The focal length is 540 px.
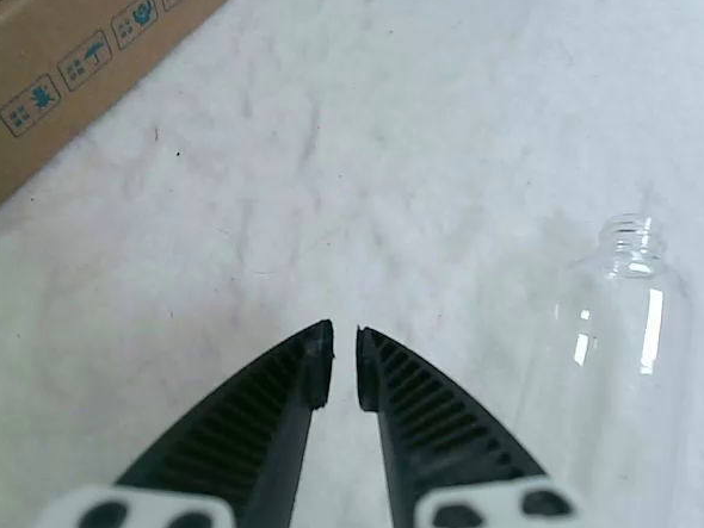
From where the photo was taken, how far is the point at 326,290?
19.4 centimetres

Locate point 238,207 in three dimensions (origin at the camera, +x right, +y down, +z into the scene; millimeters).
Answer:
(-43, -21, 202)

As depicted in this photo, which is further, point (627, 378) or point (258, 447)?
point (627, 378)

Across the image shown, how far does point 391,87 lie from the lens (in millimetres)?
232

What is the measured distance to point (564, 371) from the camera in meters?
0.19

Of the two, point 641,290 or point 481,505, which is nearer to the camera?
point 481,505

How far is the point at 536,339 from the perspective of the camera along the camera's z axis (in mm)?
197

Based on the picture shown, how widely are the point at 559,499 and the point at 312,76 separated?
0.20 meters

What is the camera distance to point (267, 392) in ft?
0.36

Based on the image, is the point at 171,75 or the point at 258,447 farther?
the point at 171,75

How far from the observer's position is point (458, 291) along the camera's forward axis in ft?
0.66

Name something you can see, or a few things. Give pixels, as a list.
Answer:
- box (80, 73)

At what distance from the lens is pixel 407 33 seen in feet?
0.80

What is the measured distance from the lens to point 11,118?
181mm

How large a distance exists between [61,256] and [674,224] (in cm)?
24.1

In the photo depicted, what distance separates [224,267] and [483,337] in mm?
96

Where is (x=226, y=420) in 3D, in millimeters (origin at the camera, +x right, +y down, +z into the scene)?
(-23, 29, 100)

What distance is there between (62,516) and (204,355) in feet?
0.35
